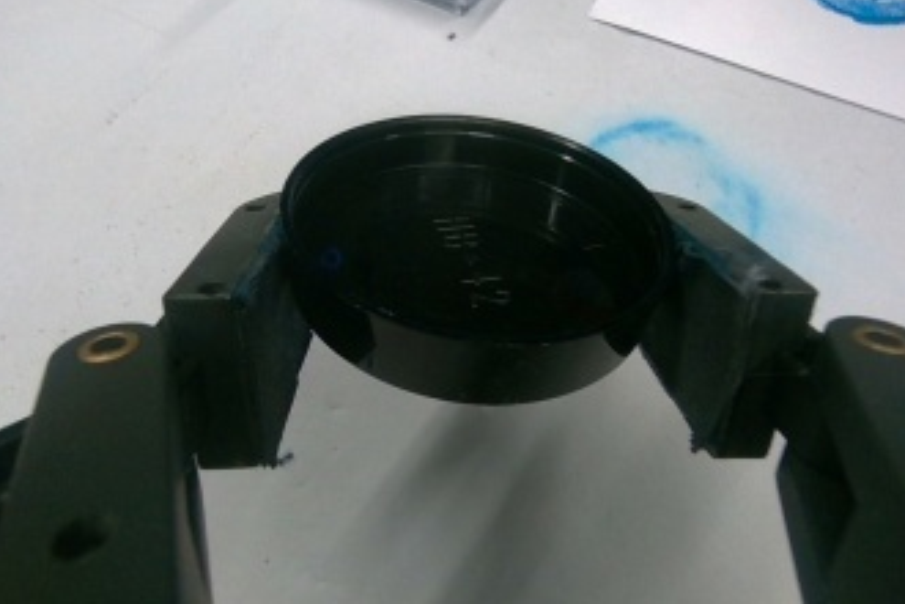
What gripper opening do I need for the black cap in cm? Reply in plain English. To fit around the black cap, the fingers should spread 5.0 cm.
